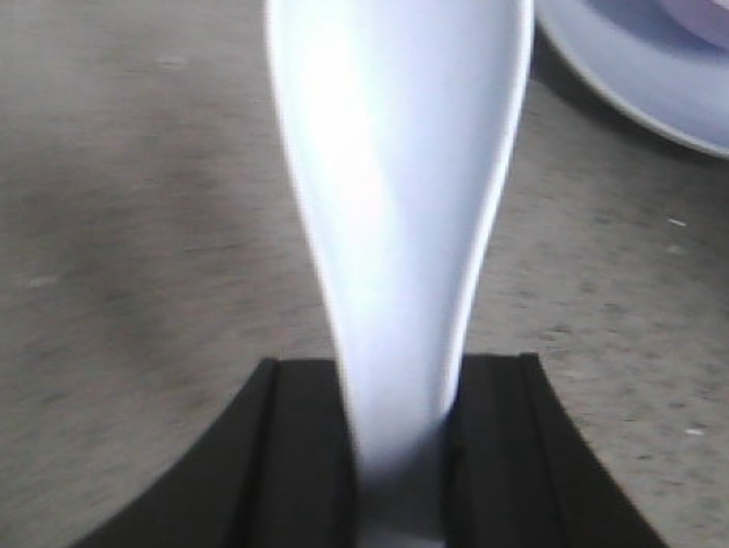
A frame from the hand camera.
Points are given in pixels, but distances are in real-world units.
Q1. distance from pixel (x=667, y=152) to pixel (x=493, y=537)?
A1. 11.0 inches.

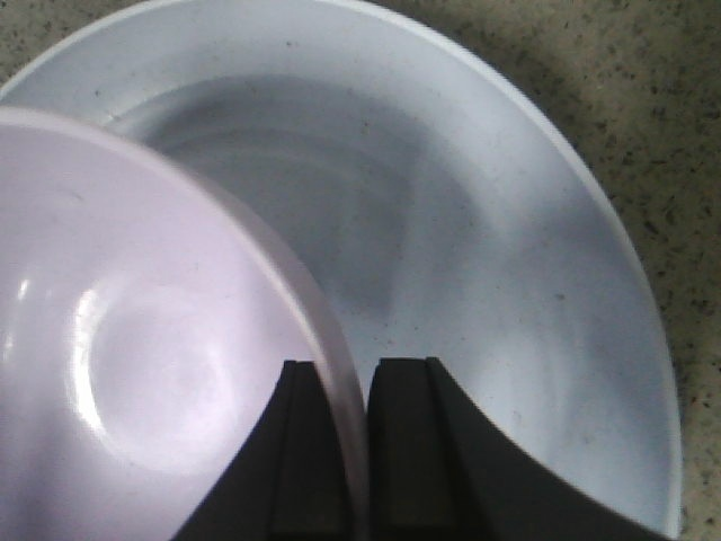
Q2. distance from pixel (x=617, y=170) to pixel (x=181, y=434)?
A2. 5.7 inches.

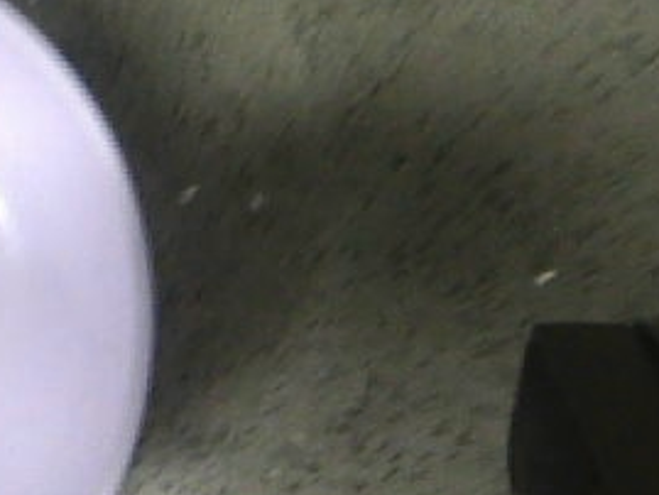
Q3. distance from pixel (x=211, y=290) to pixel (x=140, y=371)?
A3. 2.3 inches.

